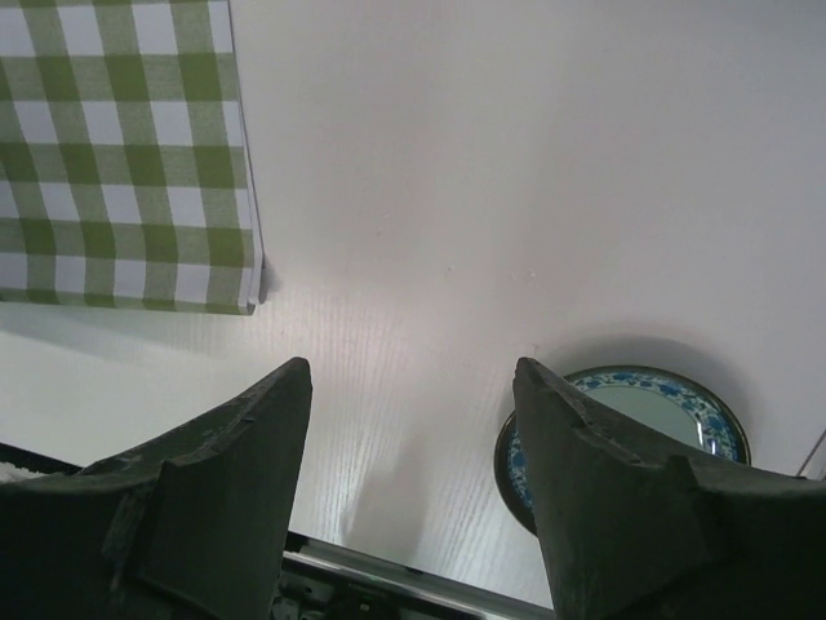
- Is the tool tip left of the cloth @ (127, 200)? (Y/N)
- N
- find the forward offset of the cloth @ (127, 200) from the fingertips along the approach axis
Tell me briefly.
- 18.3 cm or so.
